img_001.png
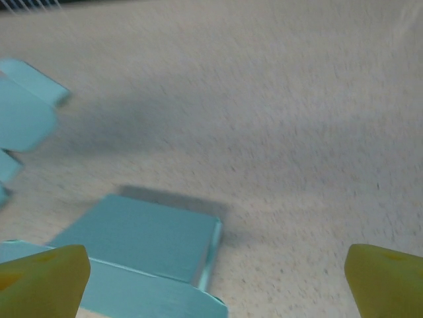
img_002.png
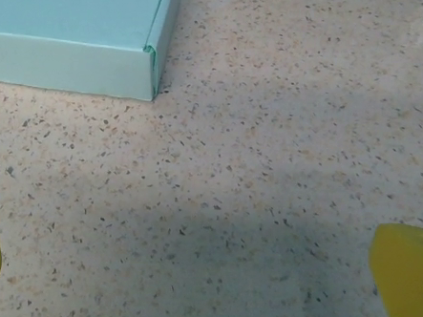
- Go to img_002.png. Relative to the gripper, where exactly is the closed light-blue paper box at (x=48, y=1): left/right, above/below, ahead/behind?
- 8.2 cm to the left; 2.8 cm up; 16.4 cm forward
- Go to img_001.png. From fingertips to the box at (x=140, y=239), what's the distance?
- 18.1 cm
